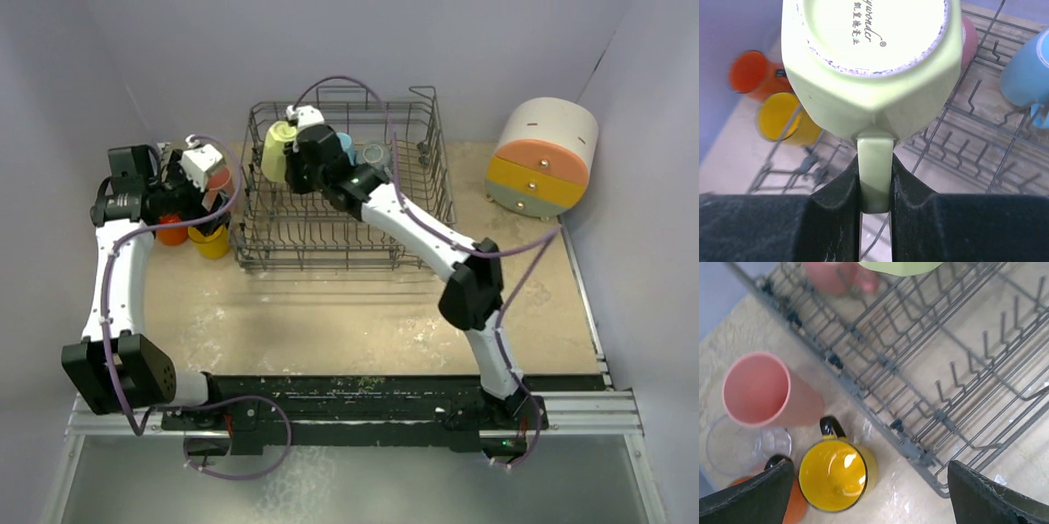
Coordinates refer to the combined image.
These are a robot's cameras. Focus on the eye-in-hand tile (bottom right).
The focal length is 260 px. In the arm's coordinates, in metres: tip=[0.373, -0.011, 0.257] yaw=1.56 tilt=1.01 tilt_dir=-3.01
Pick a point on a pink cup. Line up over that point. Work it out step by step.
Pink cup: at (834, 275)
Going straight down, the gripper lands at: (911, 467)
Error right in the image ≈ -0.089 m
Error up in the image ≈ 0.251 m
Image right, in the arm's axes = (cos(yaw), sin(yaw)) = (cos(1.56), sin(1.56)) = (0.011, 1.000)
Image up, in the arm's axes = (-sin(yaw), cos(yaw)) = (-1.000, 0.011)
Move = error right × image right + error up × image up = -0.089 × (0.011, 1.000) + 0.251 × (-1.000, 0.011) = (-0.252, -0.086) m
Goal = tip + move = (0.373, -0.011) + (-0.252, -0.086) = (0.121, -0.097) m
Distance to move = √((-0.252)² + (-0.086)²) = 0.266 m
Already lined up (within 0.02 m)? 0.266 ≥ 0.02, so no
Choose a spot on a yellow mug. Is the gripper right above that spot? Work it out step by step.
Yellow mug: at (833, 475)
Going straight down, the gripper lands at: (911, 467)
Error right in the image ≈ -0.117 m
Error up in the image ≈ -0.013 m
Image right, in the arm's axes = (cos(yaw), sin(yaw)) = (cos(1.56), sin(1.56)) = (0.011, 1.000)
Image up, in the arm's axes = (-sin(yaw), cos(yaw)) = (-1.000, 0.011)
Move = error right × image right + error up × image up = -0.117 × (0.011, 1.000) + (-0.013) × (-1.000, 0.011) = (0.012, -0.117) m
Goal = tip + move = (0.373, -0.011) + (0.012, -0.117) = (0.385, -0.128) m
Distance to move = √(0.012² + (-0.117)²) = 0.118 m
Lined up (within 0.02 m)? 0.118 ≥ 0.02, so no
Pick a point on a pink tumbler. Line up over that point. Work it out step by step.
Pink tumbler: at (758, 390)
Going straight down, the gripper lands at: (911, 467)
Error right in the image ≈ -0.193 m
Error up in the image ≈ 0.099 m
Image right, in the arm's axes = (cos(yaw), sin(yaw)) = (cos(1.56), sin(1.56)) = (0.011, 1.000)
Image up, in the arm's axes = (-sin(yaw), cos(yaw)) = (-1.000, 0.011)
Move = error right × image right + error up × image up = -0.193 × (0.011, 1.000) + 0.099 × (-1.000, 0.011) = (-0.101, -0.192) m
Goal = tip + move = (0.373, -0.011) + (-0.101, -0.192) = (0.272, -0.203) m
Distance to move = √((-0.101)² + (-0.192)²) = 0.217 m
Already lined up (within 0.02 m)? 0.217 ≥ 0.02, so no
